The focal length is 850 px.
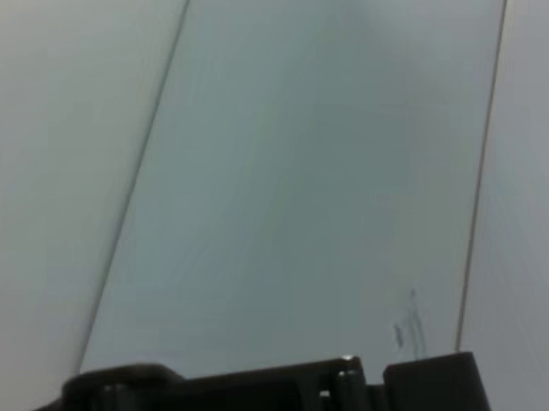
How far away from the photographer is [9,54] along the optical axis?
0.85m

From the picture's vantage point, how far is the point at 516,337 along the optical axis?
0.56 metres

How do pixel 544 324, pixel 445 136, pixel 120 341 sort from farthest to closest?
pixel 120 341 > pixel 445 136 > pixel 544 324

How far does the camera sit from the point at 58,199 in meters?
0.87

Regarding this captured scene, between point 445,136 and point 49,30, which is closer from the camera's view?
point 445,136

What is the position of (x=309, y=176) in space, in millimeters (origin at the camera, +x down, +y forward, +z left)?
(-26, 751, -31)

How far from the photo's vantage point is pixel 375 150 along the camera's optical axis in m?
0.71

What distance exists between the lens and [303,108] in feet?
2.60

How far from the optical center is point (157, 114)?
38.02 inches

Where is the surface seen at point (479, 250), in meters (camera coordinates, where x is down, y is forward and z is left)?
(0.031, 0.604, -0.143)

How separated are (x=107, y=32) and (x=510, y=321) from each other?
0.57m

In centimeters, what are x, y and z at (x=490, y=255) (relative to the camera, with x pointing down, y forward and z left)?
(3.4, 59.7, -14.8)

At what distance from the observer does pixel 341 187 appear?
718 mm

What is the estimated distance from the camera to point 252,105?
2.792ft

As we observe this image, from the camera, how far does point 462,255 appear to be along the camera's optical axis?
61.1cm

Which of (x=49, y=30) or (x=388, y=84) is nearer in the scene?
(x=388, y=84)

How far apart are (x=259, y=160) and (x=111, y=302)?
213 millimetres

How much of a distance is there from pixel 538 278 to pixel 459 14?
25.1 centimetres

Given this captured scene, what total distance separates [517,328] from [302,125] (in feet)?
0.99

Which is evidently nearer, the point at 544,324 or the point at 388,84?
the point at 544,324

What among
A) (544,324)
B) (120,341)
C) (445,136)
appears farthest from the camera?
(120,341)

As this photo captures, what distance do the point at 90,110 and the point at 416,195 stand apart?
0.41 metres

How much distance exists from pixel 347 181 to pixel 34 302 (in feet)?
1.10
